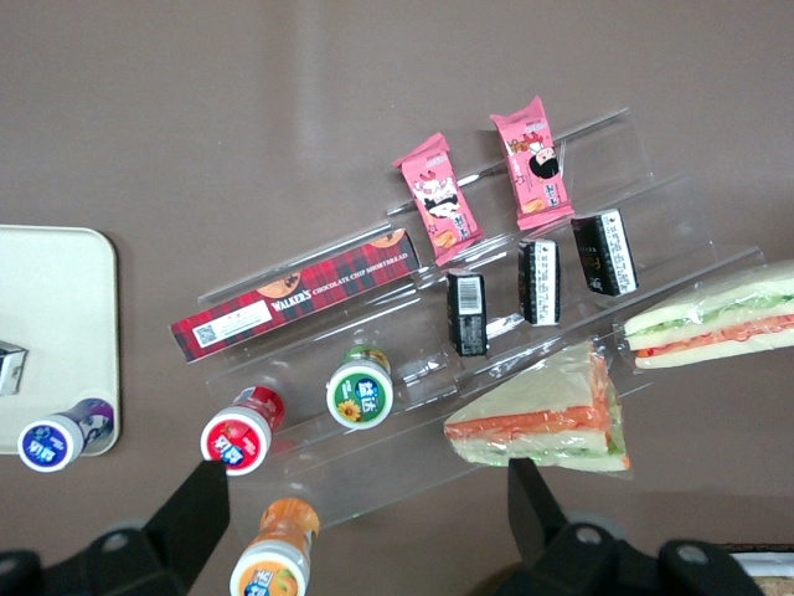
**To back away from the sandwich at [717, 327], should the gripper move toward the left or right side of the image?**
left

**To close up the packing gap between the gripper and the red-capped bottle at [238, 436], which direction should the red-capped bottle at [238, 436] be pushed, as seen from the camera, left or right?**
right

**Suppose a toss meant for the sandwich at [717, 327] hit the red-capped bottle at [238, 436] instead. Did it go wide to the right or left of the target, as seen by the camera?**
left

